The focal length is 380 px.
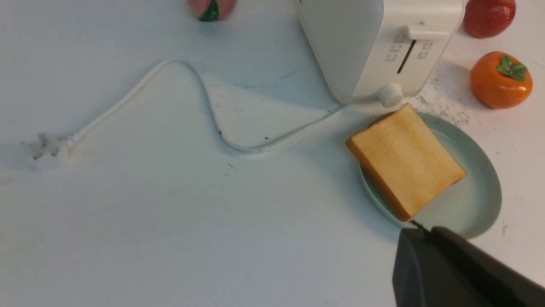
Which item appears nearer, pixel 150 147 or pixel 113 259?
pixel 113 259

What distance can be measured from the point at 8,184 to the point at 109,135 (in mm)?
111

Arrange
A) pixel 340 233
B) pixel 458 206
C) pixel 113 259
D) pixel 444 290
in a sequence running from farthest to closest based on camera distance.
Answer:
pixel 458 206 > pixel 340 233 > pixel 113 259 > pixel 444 290

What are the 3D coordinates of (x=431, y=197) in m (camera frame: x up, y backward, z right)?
(-0.046, -0.454, 0.184)

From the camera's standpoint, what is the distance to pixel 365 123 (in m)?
0.536

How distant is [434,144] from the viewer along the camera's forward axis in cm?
48.7

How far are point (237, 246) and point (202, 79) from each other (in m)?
0.236

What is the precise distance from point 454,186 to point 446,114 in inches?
5.03

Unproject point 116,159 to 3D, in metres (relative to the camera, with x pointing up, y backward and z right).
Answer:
(-0.002, -0.434, -0.178)

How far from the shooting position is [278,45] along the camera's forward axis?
0.589 metres

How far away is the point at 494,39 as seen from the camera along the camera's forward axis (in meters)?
0.710

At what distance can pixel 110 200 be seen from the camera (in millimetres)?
407

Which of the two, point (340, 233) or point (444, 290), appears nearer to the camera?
point (444, 290)

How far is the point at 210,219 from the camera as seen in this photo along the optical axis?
0.415m

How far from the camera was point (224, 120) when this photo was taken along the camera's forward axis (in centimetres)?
49.2

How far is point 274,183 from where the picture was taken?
455 mm

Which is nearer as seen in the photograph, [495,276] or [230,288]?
[495,276]

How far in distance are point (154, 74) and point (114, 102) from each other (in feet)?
0.221

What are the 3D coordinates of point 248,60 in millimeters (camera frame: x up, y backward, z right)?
(141, -558, -38)

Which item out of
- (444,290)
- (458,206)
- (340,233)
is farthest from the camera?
(458,206)

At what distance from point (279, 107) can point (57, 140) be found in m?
0.269

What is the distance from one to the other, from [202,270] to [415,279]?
0.321 meters

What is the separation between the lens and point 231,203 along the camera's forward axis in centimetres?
43.0
